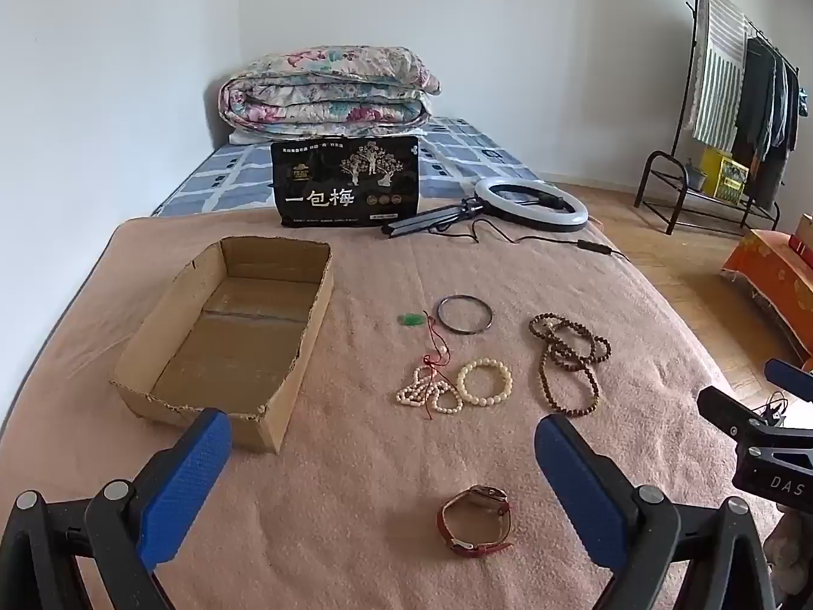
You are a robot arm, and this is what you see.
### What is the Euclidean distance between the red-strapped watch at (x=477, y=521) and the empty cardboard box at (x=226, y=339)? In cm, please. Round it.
32 centimetres

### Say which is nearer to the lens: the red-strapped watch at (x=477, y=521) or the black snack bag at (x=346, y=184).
the red-strapped watch

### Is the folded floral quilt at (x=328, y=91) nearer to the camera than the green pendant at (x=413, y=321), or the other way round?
the green pendant

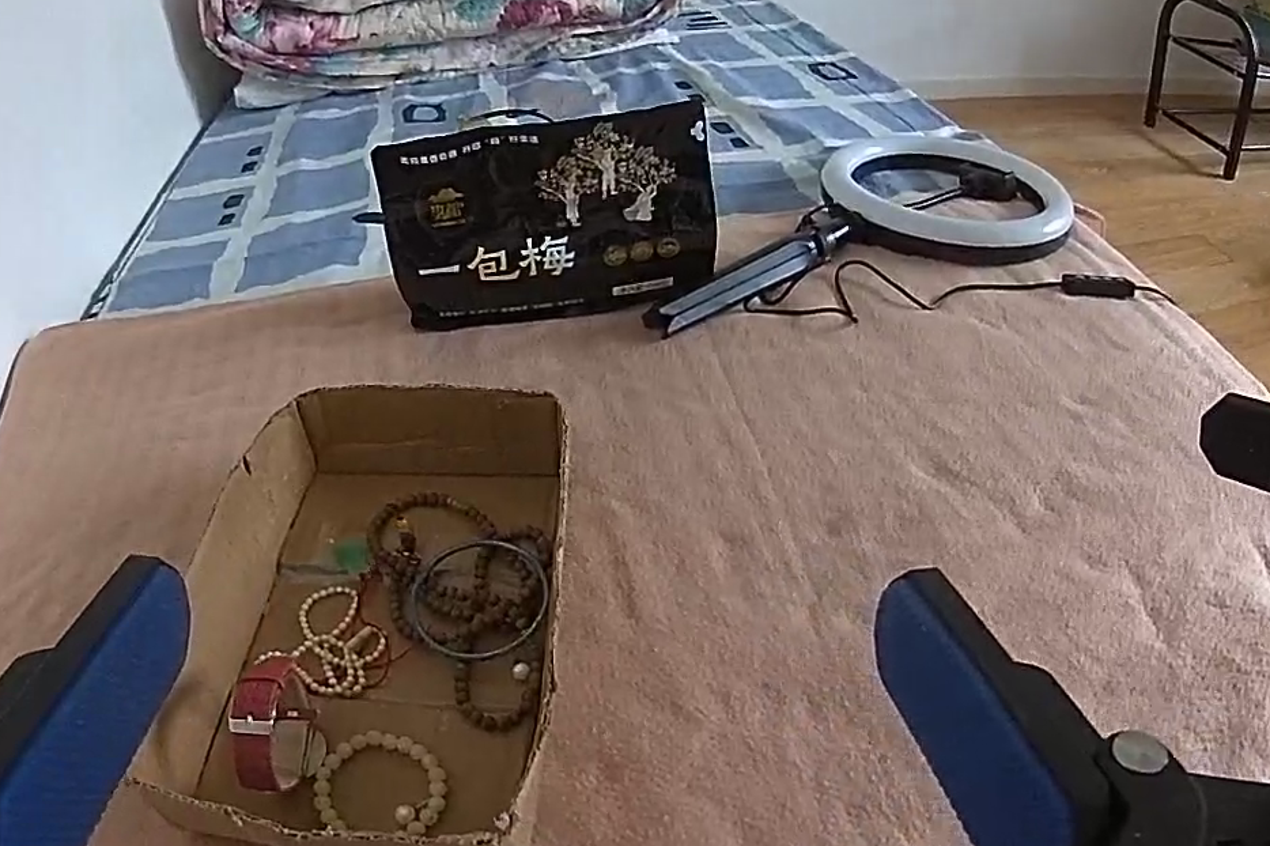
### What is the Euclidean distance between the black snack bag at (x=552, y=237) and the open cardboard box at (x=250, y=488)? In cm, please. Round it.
28 centimetres

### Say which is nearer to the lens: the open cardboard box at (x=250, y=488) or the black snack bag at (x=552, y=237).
the open cardboard box

